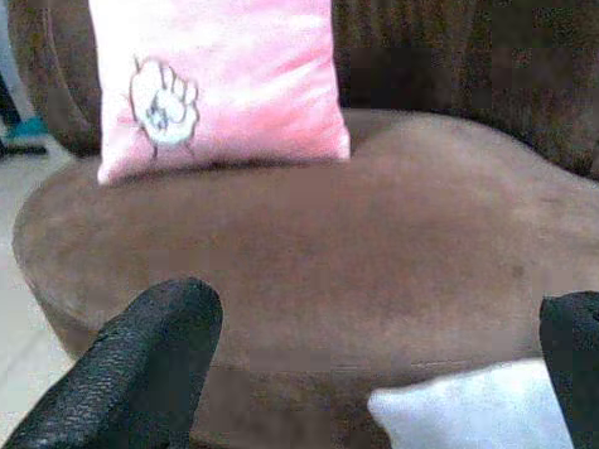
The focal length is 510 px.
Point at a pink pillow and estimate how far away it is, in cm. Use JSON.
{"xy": [217, 68], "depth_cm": 50.6}
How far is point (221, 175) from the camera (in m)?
0.544
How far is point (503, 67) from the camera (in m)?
0.651
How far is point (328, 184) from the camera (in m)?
0.523
